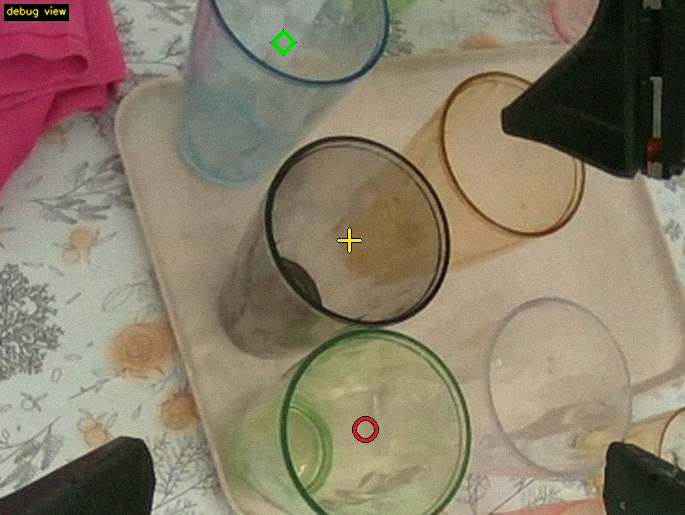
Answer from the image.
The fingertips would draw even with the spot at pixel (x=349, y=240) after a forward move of 21.8cm.
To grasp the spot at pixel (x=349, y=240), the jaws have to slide left.
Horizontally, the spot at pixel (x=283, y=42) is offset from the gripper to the left.
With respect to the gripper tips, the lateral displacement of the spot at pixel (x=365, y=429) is 0.5cm left.
